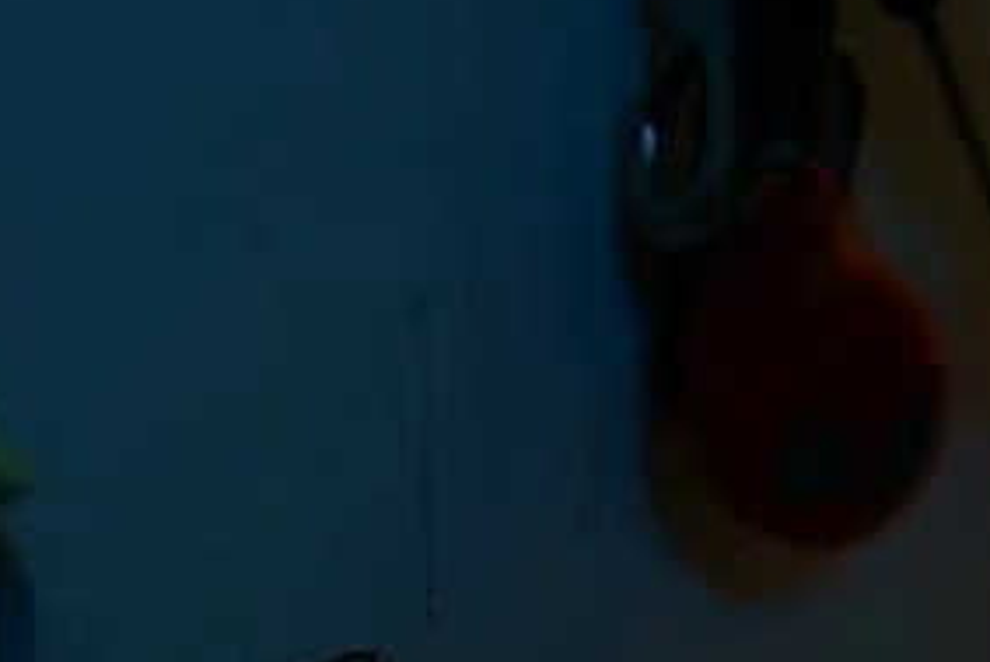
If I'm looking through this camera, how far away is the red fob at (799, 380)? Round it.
19 cm
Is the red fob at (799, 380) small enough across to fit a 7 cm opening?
yes
